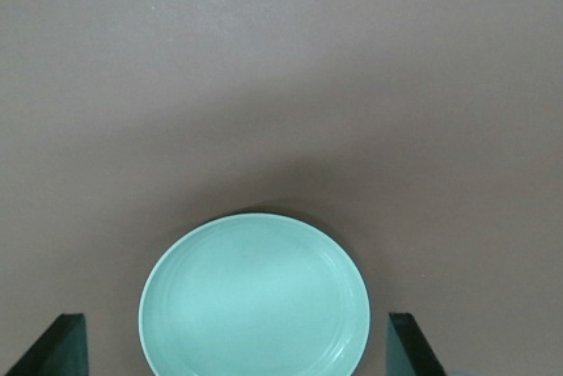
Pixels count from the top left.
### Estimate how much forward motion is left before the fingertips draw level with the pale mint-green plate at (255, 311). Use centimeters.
27.9

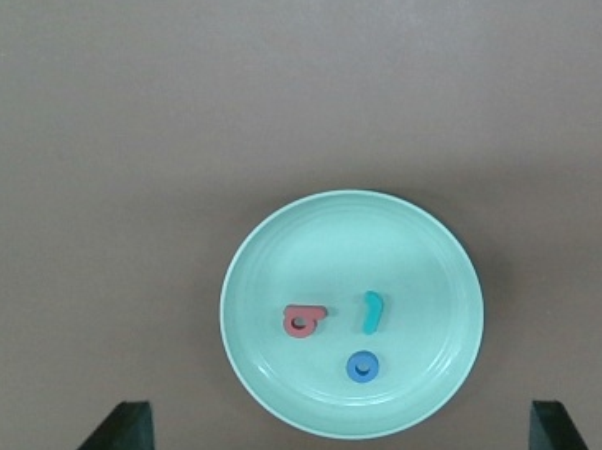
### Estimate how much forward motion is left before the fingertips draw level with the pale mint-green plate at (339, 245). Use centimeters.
32.5

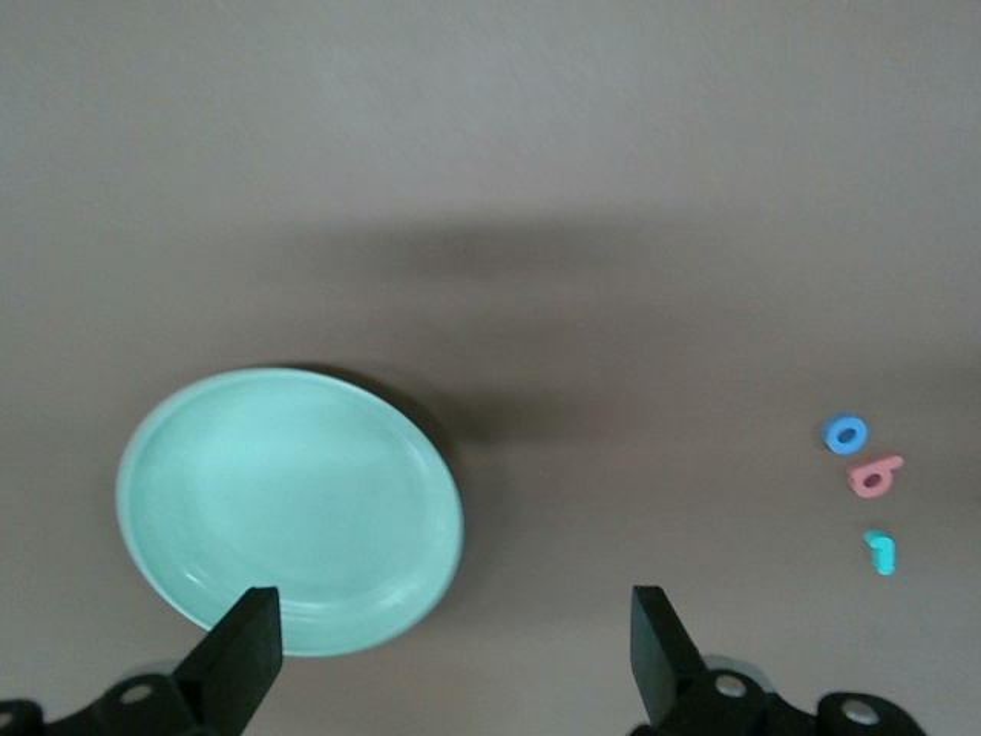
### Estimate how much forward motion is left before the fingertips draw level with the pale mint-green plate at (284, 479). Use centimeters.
19.7

